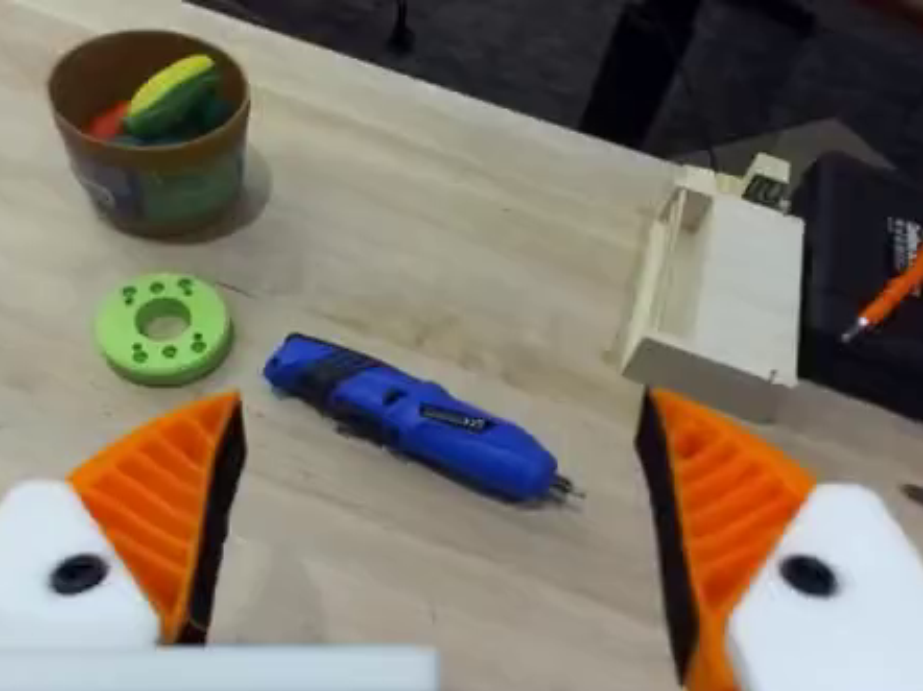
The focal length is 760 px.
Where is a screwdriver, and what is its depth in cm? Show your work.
Position in the image: (414, 418)
Edges: (272, 355), (571, 488)
Size in pixels = sqrt((571 - 272)**2 + (488 - 355)**2) = 327 px
Actual size ~ 22.1 cm
Distance from the camera = focal length * actual size / size in pixels = 760 * 22.1 / 327 = 51.4 cm
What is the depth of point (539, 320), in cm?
60.4
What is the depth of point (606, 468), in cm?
53.7
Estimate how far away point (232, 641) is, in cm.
43.8
